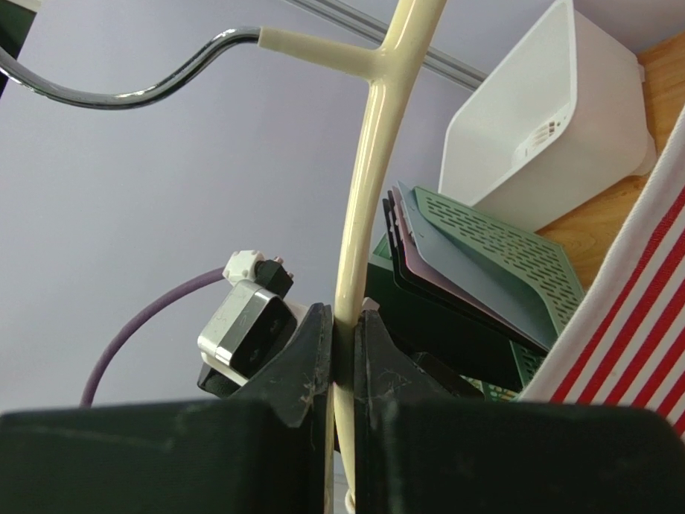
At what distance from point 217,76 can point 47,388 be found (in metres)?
0.618

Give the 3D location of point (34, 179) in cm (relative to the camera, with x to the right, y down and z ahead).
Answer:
(-51.4, -13.0, 80.1)

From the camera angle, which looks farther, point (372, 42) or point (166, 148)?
point (372, 42)

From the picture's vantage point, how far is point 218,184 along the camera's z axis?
879 millimetres

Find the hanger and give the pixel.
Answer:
[375,153]

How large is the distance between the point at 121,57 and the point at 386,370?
3.022 feet

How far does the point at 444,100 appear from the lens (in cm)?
100.4

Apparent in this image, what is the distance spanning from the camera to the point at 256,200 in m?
0.896

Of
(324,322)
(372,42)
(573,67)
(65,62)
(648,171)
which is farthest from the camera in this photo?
(372,42)

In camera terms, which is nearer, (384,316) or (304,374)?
(304,374)

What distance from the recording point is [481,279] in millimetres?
623

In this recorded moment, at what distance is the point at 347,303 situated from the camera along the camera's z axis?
12.4 cm

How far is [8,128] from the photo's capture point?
79.1cm

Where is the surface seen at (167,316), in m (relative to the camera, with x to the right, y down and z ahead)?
(-0.313, 0.107, 0.860)

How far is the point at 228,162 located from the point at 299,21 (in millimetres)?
308

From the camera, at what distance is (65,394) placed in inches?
32.15

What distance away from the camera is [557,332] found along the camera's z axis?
0.597m

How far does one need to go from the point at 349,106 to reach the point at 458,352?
21.20 inches
